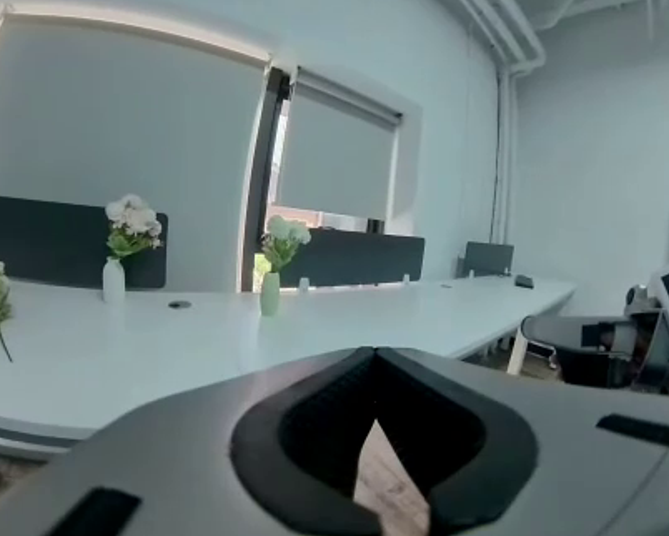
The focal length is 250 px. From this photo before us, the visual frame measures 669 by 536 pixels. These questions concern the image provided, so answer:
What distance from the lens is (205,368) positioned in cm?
43.8

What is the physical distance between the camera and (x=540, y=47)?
1.131 meters

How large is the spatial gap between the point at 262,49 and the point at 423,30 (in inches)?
40.94

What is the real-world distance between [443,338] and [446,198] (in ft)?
3.516

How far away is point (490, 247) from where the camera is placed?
61.74 inches

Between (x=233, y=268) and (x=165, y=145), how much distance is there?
1.777ft

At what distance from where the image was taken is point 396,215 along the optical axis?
1.385 meters

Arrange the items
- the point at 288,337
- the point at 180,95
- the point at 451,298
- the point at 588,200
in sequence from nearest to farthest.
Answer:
1. the point at 288,337
2. the point at 180,95
3. the point at 451,298
4. the point at 588,200

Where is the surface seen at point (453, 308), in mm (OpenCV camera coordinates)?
(447, 166, 897)

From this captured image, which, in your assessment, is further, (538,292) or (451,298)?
(538,292)

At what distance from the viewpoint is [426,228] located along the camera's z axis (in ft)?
4.459

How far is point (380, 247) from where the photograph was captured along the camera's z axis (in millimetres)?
1102

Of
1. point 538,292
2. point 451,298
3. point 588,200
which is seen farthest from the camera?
point 588,200

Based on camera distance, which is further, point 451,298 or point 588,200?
point 588,200

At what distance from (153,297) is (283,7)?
118.5cm

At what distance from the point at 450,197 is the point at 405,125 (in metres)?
0.531

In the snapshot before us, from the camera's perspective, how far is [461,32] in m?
1.226

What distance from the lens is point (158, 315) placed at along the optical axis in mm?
602

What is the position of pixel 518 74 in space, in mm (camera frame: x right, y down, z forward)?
(1637, -1724, 1481)

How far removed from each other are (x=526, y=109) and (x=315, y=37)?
6.762 feet

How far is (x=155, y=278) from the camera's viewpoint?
2.385 feet

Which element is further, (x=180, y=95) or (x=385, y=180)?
(x=385, y=180)

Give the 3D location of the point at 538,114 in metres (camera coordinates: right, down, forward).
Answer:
(1.794, -1.327, 1.522)
